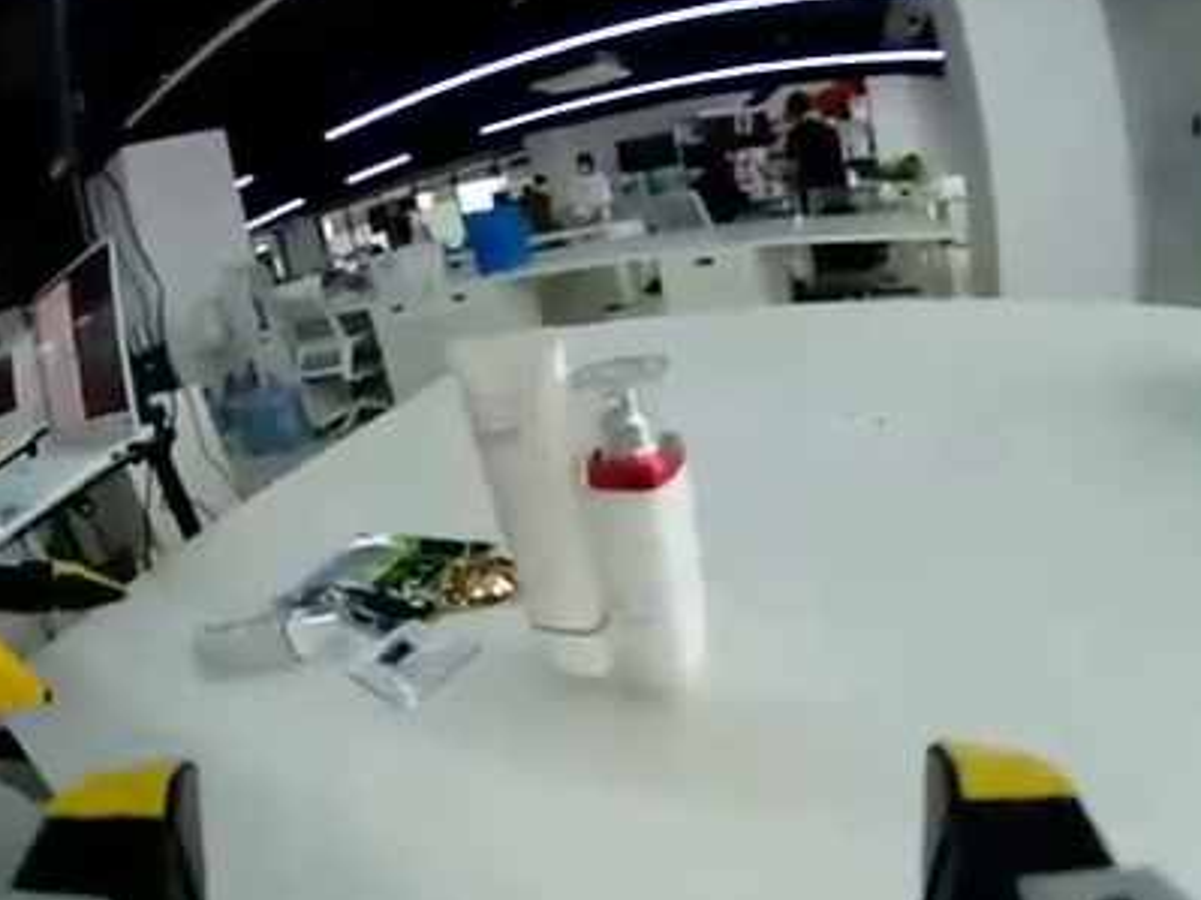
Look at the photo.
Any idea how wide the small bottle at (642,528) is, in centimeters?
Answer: 4.7 centimeters
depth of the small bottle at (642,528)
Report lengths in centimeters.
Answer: Depth: 26.4 centimeters.
